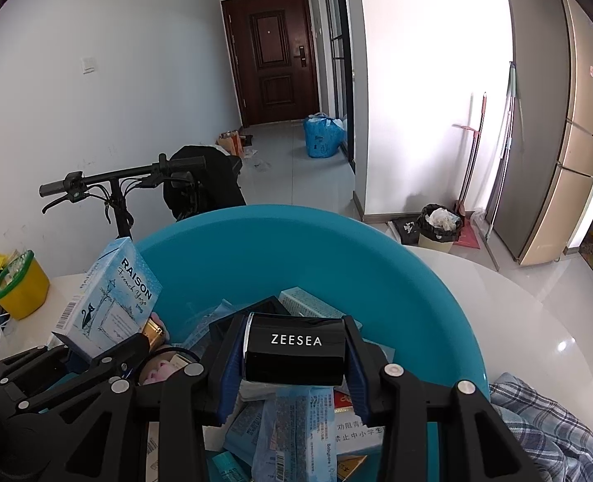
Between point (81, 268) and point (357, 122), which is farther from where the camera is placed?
point (357, 122)

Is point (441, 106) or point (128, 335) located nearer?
point (128, 335)

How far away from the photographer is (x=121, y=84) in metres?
0.944

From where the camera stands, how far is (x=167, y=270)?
0.785 ft

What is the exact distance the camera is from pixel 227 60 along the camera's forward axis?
2864 millimetres

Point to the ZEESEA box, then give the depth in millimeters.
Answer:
(295,349), 96 millimeters

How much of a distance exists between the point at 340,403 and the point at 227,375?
0.116m

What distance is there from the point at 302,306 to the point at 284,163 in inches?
93.46

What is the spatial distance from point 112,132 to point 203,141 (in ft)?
4.275

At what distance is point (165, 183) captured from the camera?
38.48 inches

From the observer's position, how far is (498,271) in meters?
1.132

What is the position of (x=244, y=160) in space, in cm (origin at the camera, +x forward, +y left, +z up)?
(261.7, 56.1, 87.4)

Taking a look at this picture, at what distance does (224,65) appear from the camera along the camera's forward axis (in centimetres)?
271.2

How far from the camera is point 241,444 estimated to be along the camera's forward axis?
5.80 inches

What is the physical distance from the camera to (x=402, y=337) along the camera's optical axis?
17.2 centimetres

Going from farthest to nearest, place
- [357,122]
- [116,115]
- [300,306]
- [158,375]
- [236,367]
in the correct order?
[357,122] > [116,115] > [300,306] > [158,375] > [236,367]

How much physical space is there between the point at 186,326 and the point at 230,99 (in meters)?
3.570

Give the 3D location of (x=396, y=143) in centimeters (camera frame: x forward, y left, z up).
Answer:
(123.6, -54.5, 53.4)
